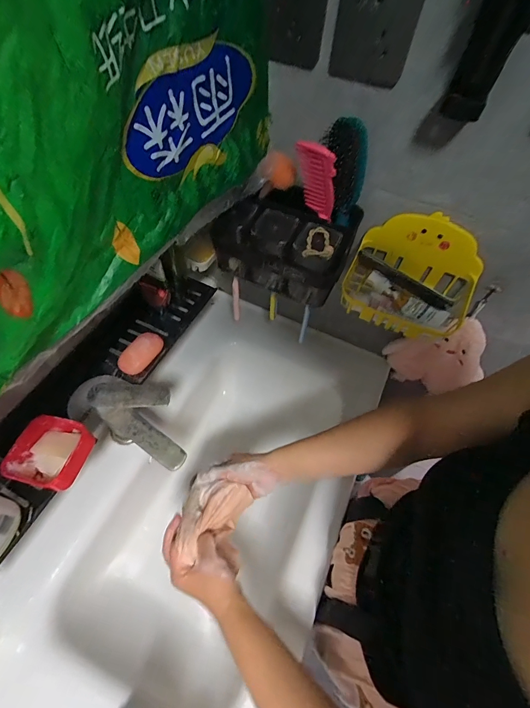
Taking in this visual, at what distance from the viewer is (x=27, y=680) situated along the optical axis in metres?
0.483

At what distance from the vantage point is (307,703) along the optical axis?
12.62 inches

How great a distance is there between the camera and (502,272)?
0.504 m

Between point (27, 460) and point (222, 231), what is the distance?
1.422 feet

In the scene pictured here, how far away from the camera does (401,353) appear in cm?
68.7

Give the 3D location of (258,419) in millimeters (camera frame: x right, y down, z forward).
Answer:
(-16, 166, 824)

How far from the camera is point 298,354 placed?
2.584 ft

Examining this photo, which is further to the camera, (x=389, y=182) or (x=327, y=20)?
(x=389, y=182)

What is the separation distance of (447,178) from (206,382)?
60.6 centimetres

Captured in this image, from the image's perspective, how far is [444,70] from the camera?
35.4 centimetres

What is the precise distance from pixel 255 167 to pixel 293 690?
1.931 feet

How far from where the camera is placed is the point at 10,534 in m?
0.390

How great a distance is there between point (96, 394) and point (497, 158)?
62.9 cm

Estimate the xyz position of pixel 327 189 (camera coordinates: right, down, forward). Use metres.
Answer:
(0.087, -0.229, 0.454)

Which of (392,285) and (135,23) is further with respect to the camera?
(392,285)

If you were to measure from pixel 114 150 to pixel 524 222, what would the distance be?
1.655 feet

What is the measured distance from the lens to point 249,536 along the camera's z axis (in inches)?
25.93

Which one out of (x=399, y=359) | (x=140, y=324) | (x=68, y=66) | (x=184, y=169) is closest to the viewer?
(x=68, y=66)

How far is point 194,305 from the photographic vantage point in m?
0.644

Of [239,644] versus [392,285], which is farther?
[392,285]

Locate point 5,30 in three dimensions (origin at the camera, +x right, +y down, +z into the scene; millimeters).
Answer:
(-122, -151, 153)

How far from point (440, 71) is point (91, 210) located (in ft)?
1.295

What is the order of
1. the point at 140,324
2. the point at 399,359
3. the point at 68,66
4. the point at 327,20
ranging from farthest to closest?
the point at 399,359, the point at 140,324, the point at 327,20, the point at 68,66
